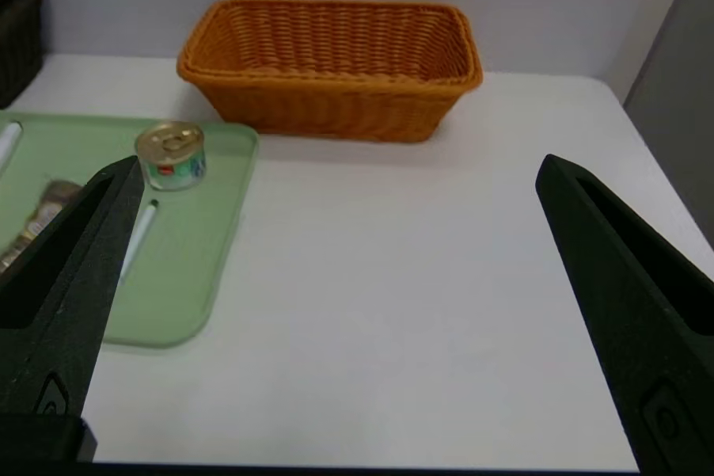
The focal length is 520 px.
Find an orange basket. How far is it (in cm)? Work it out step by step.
Position in the image: (386, 86)
Endpoints: (178, 64), (482, 75)
Span in the image = √((482 - 178)² + (75 - 64)²) = 304 px
Actual span ≈ 28.4 cm
Distance = focal length · actual span / span in the image = 520 · 28.4 / 304 = 48.6 cm
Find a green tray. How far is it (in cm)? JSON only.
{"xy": [70, 144], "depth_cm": 53.5}
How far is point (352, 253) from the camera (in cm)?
42.4
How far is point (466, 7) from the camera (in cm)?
59.8
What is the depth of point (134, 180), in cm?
10.5
